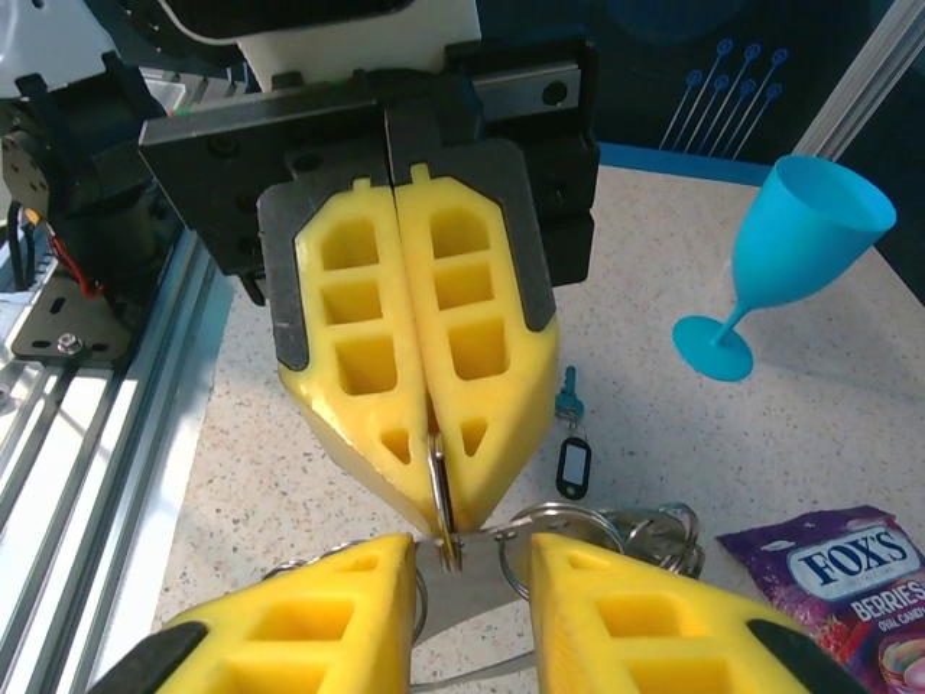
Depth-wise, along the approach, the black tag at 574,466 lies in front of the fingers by 250 mm.
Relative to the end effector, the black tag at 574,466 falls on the right.
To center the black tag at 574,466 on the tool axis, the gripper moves 74 mm right and 172 mm down.
